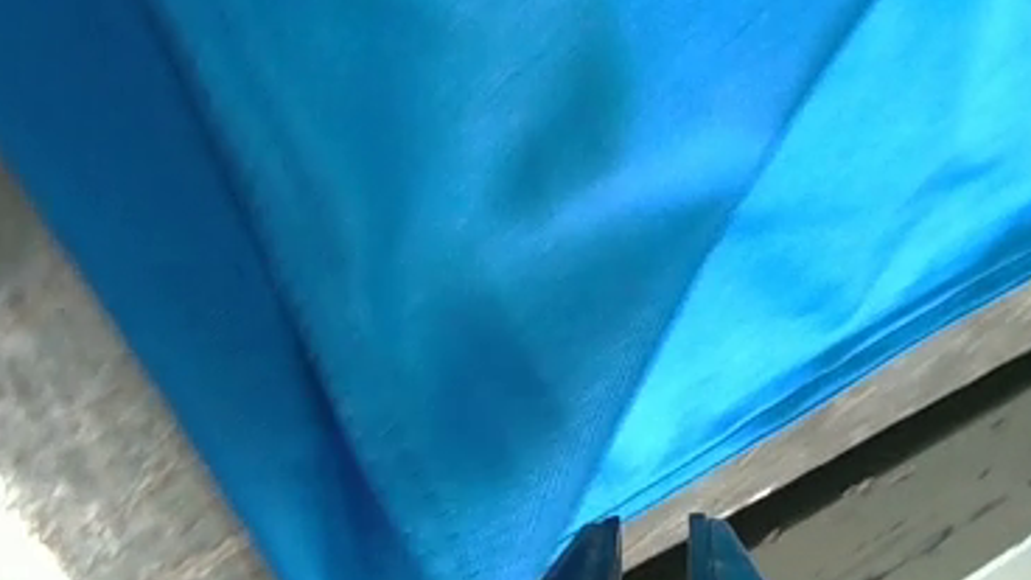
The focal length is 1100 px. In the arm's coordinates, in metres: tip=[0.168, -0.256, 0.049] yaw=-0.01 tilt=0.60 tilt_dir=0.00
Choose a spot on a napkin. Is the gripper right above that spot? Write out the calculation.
Napkin: at (592, 91)
Spot straight below the gripper: (517, 373)
Error right in the image ≈ 0.017 m
Error up in the image ≈ 0.043 m
Image right, in the arm's axes = (cos(yaw), sin(yaw)) = (cos(-0.01), sin(-0.01)) = (1.000, -0.010)
Image up, in the arm's axes = (-sin(yaw), cos(yaw)) = (0.010, 1.000)
Move = error right × image right + error up × image up = 0.017 × (1.000, -0.010) + 0.043 × (0.010, 1.000) = (0.017, 0.043) m
New position = tip + move = (0.168, -0.256) + (0.017, 0.043) = (0.185, -0.213) m
Distance to move = √(0.017² + 0.043²) = 0.046 m
Lined up (within 0.02 m)? 0.046 ≥ 0.02, so no
